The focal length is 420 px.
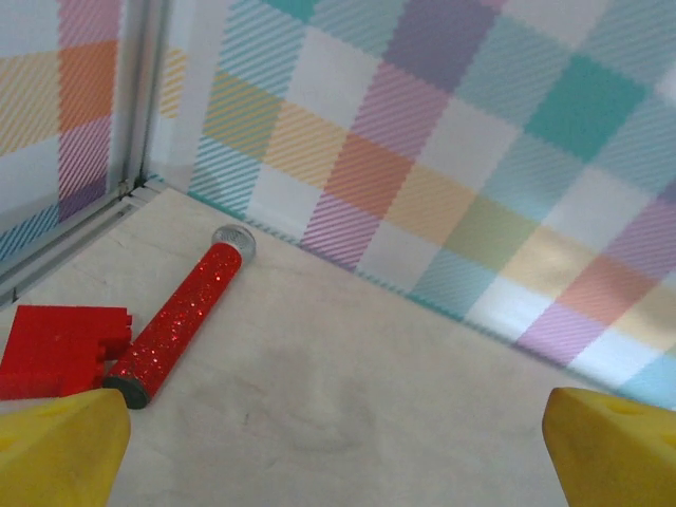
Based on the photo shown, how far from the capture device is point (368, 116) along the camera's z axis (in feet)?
1.595

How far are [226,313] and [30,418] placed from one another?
0.362 metres

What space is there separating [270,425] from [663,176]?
0.493 m

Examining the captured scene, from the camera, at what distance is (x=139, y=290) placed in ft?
1.344

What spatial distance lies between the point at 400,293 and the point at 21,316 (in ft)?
1.459

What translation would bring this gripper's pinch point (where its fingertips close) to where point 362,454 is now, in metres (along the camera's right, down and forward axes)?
(0.027, 0.144, 0.278)

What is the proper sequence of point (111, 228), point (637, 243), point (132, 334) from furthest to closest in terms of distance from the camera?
point (637, 243), point (111, 228), point (132, 334)

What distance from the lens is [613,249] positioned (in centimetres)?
51.2

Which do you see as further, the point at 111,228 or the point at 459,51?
the point at 111,228

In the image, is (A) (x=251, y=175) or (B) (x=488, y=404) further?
(A) (x=251, y=175)

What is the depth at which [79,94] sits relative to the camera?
0.428 meters

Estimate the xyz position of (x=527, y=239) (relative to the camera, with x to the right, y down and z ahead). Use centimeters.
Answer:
(24.9, -2.0, 52.6)

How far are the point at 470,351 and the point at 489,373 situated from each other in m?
0.035

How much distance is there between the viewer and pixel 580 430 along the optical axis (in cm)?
8.1

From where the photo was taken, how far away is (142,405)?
0.316 meters

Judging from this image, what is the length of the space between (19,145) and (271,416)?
1.123 ft

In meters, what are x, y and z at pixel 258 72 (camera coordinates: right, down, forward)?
(-0.086, -0.214, 0.484)

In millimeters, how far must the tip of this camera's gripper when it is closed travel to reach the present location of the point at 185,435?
279

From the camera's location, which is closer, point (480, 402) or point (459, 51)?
point (459, 51)

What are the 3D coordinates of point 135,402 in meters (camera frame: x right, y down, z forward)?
(-0.150, 0.113, 0.315)

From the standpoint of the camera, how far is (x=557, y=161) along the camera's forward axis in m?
0.470

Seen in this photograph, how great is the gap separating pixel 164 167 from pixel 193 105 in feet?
0.339

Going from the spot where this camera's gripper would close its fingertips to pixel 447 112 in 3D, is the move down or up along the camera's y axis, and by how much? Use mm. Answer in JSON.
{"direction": "up", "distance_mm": 196}

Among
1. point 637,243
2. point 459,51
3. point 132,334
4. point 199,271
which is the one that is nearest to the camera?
point 132,334

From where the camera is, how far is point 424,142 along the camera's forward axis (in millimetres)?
489

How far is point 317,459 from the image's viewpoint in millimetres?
350

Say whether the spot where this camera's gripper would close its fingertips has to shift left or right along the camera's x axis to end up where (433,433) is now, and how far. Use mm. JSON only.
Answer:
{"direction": "right", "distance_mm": 102}
